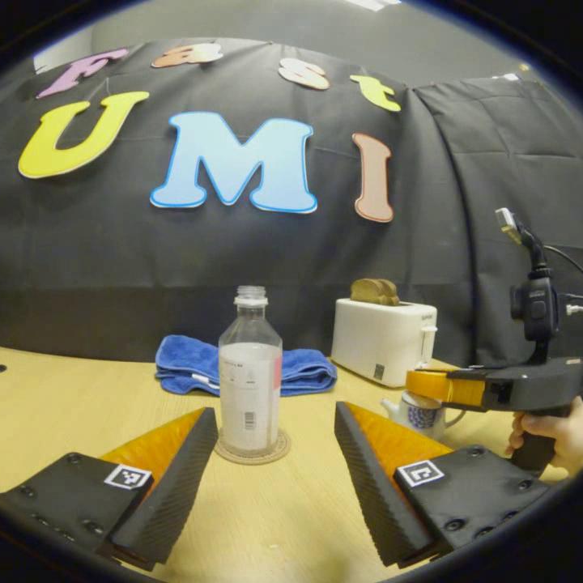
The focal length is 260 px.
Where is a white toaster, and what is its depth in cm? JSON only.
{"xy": [381, 333], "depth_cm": 45.5}
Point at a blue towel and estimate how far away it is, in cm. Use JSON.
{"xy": [187, 357], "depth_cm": 51.4}
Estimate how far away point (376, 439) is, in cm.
9.3
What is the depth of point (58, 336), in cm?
48.6
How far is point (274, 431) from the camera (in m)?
0.259
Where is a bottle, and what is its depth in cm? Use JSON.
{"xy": [248, 342], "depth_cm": 23.1}
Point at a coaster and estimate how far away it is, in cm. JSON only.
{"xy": [252, 460], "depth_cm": 24.1}
